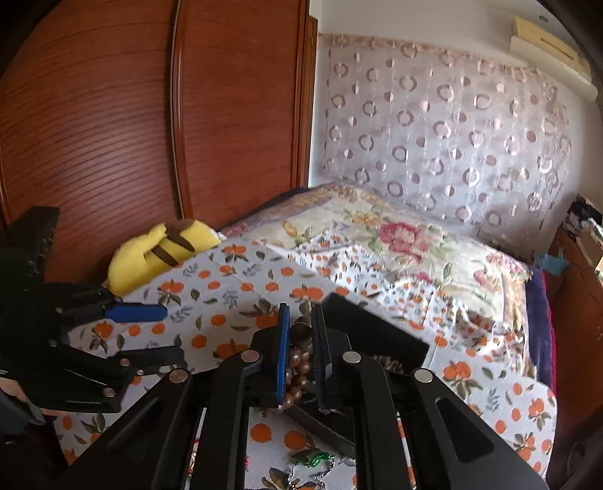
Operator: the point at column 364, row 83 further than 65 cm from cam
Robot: yes
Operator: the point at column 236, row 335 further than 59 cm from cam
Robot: no
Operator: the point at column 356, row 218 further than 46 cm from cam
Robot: yes
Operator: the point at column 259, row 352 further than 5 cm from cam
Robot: yes
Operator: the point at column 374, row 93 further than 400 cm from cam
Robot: no
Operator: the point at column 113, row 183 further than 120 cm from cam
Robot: no
